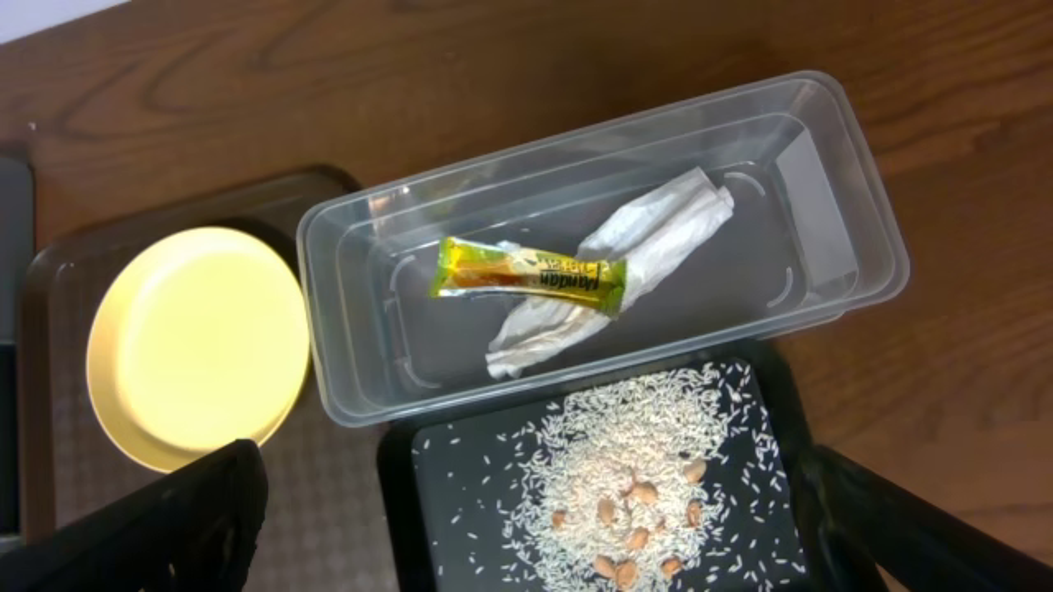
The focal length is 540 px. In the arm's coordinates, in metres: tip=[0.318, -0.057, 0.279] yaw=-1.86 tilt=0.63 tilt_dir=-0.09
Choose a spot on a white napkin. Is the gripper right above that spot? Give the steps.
White napkin: pixel (660, 227)
Spot straight below the gripper: (580, 421)
Error right in the picture ≈ 0.056 m
Error up in the picture ≈ 0.130 m
Picture right, in the arm's axes = (cos(yaw), sin(yaw)) = (cos(-1.86), sin(-1.86)) = (-0.285, -0.958)
Picture up, in the arm's axes = (-sin(yaw), cos(yaw)) = (0.958, -0.285)
Move = error right · picture right + error up · picture up = 0.056 · (-0.285, -0.958) + 0.130 · (0.958, -0.285) = (0.109, -0.091) m
Goal = tip + move = (0.318, -0.057) + (0.109, -0.091) = (0.427, -0.148) m
Length of the move = √(0.109² + (-0.091)²) = 0.142 m
Lined up (within 0.02 m)? 0.142 ≥ 0.02, so no
